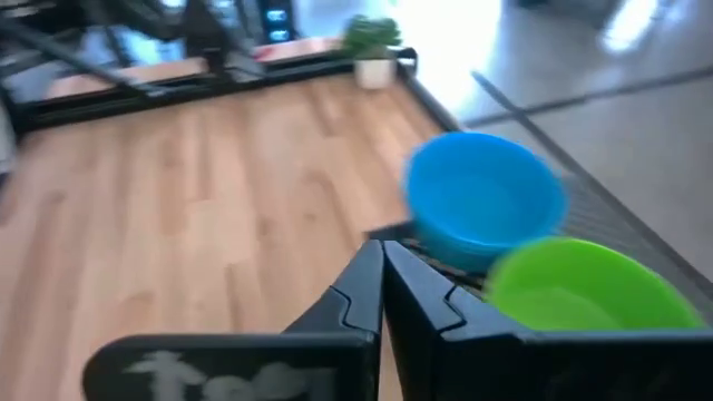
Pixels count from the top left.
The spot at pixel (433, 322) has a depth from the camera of 2.5in.
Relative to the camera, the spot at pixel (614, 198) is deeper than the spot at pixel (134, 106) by 37.9in.
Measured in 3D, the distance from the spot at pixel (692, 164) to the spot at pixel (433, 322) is 95.4in.
